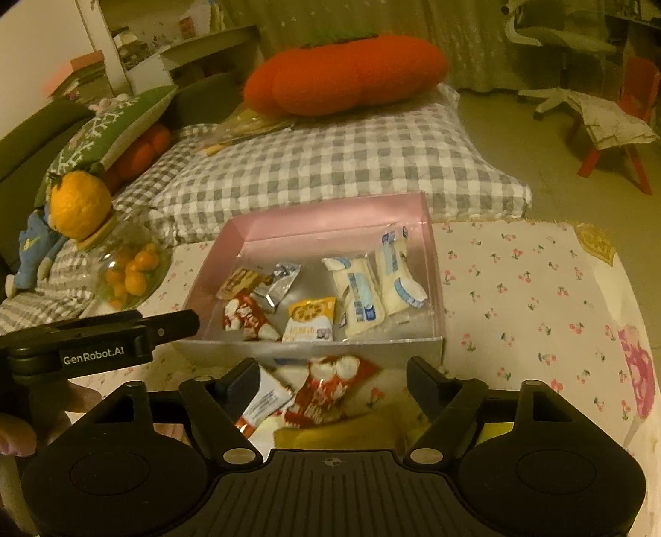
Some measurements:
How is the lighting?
The lighting is rather dim with a yellowish tint.
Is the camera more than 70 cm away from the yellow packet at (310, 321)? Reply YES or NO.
NO
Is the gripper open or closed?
Open, jaws apart
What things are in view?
Pink box, snack packets, cushions, checked bedding, jar of orange fruit, blue plush toy, chairs, floral cloth, gripper
